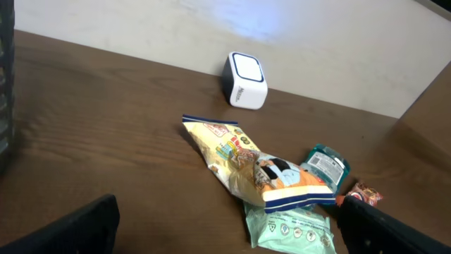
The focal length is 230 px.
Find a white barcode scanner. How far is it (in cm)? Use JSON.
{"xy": [244, 87], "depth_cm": 49.0}
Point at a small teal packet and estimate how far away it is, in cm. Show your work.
Position in the image: (292, 231)
Edge pixels: (247, 225), (332, 235)
Span in the image = √((332 - 247)² + (235 - 225)²) = 86 px
Actual span ≈ 10.5 cm
Depth = focal length × actual span / span in the image = 230 × 10.5 / 86 = 28.1 cm
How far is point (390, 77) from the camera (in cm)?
79.3
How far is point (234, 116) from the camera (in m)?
0.49
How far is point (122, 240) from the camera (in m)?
0.22
